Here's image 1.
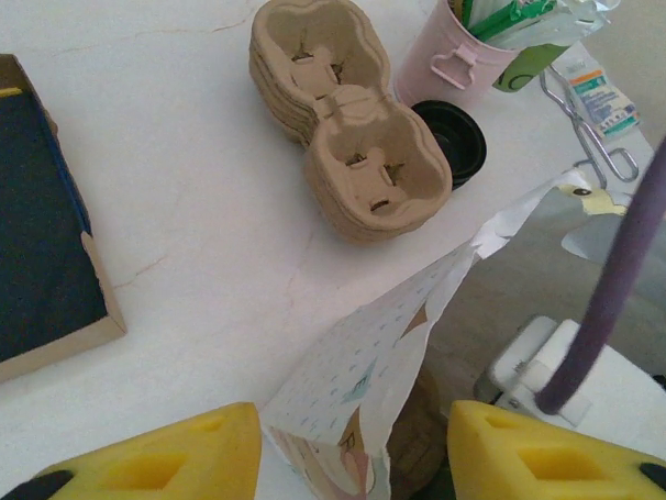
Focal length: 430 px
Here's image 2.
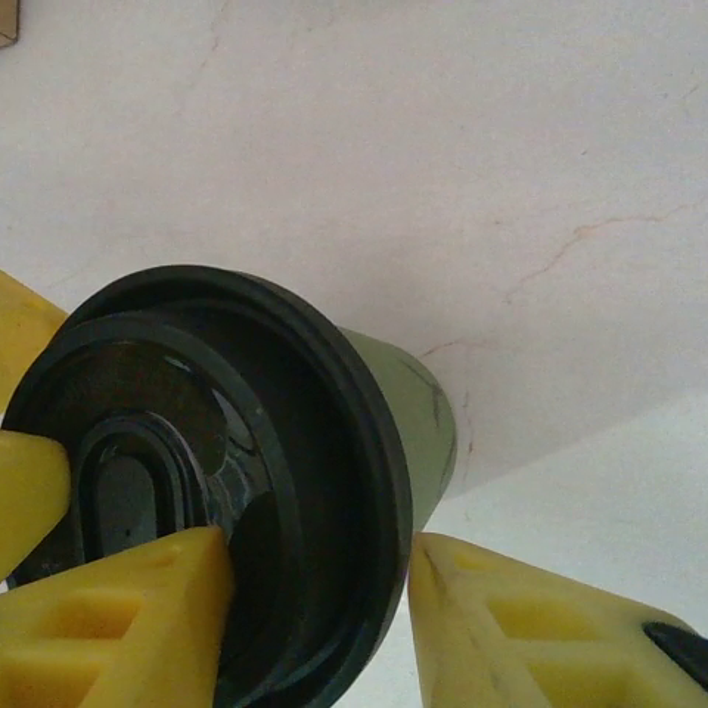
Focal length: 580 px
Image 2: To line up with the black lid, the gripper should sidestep left.
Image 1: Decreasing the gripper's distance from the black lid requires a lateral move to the right.
